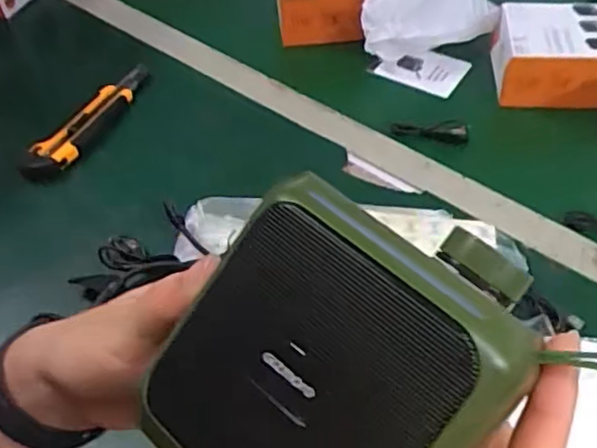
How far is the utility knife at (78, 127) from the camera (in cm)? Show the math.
Opposite edges: (25, 177), (149, 74)
Actual size across the line of sight ≈ 16.4 cm
Apparent size = √((149 - 25)² + (177 - 74)²) = 161 px
Focal length ≈ 650 px
Depth = focal length · actual size / apparent size = 650 · 16.4 / 161 = 66.2 cm
